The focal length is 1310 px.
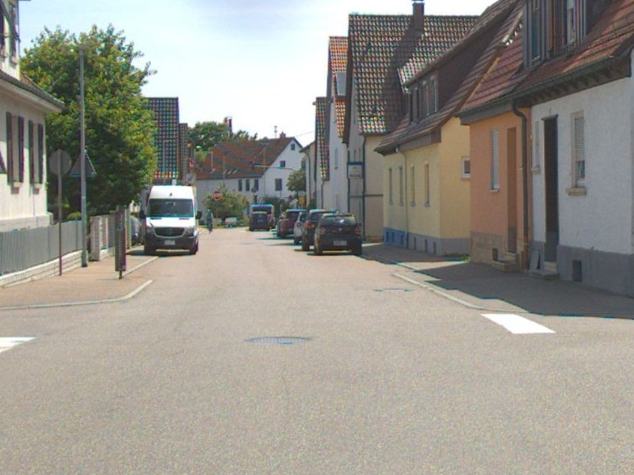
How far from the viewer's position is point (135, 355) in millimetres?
14280

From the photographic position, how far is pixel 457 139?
41086 millimetres

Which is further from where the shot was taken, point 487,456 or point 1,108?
point 1,108

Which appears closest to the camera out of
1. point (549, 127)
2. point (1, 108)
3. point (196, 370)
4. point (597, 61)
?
point (196, 370)

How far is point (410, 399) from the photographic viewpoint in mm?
10643

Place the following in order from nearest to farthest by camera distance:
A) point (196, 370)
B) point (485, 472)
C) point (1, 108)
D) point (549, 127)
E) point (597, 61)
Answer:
point (485, 472) → point (196, 370) → point (597, 61) → point (549, 127) → point (1, 108)

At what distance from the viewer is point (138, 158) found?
165ft

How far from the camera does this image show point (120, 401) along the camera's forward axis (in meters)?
10.7

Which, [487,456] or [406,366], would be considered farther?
[406,366]

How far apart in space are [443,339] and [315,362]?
2506mm

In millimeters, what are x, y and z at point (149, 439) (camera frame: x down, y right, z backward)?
(1283, -1100, -8949)

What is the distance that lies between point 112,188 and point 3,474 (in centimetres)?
4199

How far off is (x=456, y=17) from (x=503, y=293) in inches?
1861

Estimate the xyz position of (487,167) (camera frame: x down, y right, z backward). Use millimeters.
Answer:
(-1685, 4343, -33045)

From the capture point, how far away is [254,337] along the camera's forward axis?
1589cm

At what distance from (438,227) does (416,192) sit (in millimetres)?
5967

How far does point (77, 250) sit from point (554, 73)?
1820cm

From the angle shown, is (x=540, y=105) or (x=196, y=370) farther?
(x=540, y=105)

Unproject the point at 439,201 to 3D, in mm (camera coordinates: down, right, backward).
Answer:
(-1080, 3874, -41524)

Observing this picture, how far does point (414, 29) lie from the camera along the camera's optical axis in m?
68.0

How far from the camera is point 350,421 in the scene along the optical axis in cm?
965

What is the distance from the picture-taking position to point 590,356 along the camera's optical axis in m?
13.3

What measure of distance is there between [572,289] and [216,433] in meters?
14.7
